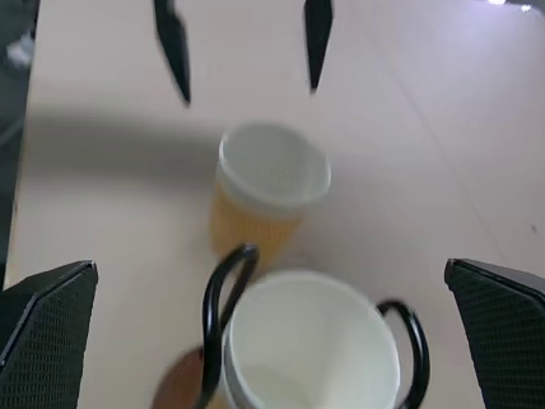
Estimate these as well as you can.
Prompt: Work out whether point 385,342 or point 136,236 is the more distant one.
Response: point 136,236

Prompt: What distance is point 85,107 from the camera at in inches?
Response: 16

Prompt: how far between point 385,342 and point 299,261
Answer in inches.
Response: 6

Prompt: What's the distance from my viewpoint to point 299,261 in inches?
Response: 15

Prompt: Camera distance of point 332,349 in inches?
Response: 10

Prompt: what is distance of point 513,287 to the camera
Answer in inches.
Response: 3

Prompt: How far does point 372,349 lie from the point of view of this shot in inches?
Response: 9

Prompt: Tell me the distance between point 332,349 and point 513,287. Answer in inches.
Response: 7

